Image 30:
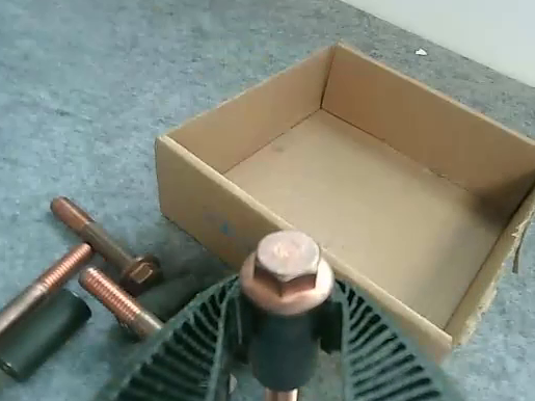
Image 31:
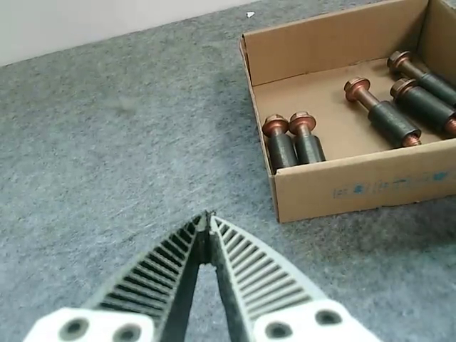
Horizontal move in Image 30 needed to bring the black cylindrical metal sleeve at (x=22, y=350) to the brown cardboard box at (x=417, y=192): right.
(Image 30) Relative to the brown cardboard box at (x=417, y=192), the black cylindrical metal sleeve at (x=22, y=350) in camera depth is closer.
